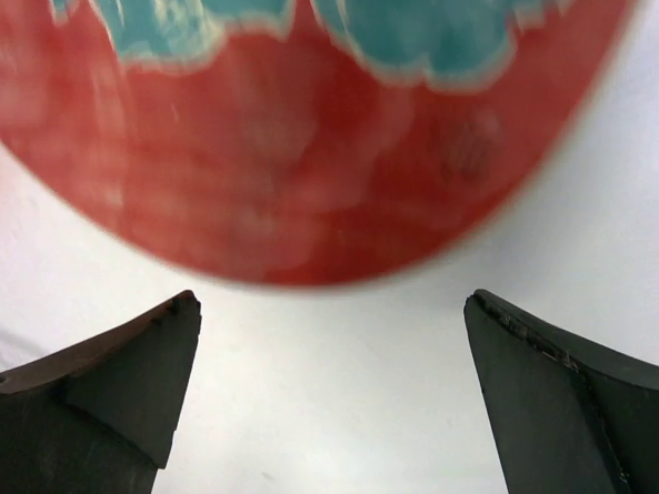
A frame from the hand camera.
**What is the forward (approach-axis) distance from the jaw tips to the red-and-teal plate at (309,161)? Roughly is fine.**
3 cm

